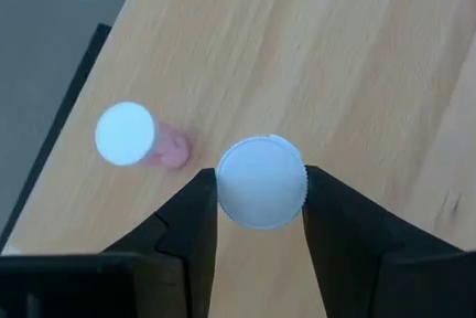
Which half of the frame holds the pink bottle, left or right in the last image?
left
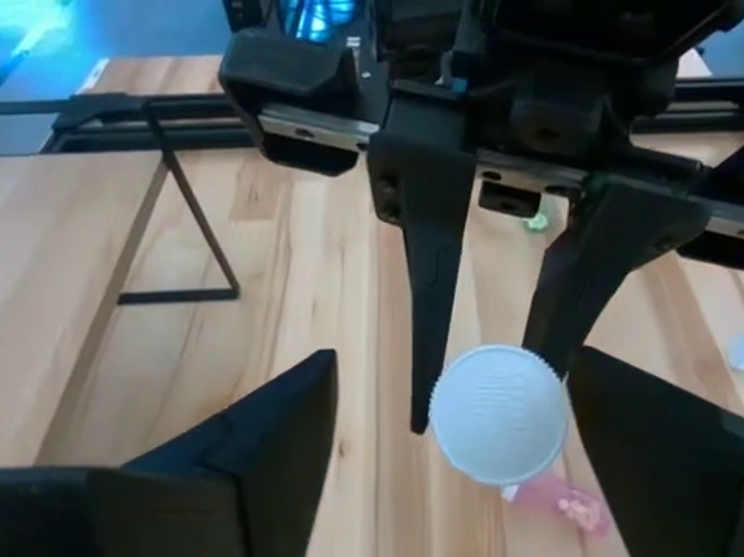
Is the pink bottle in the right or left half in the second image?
right
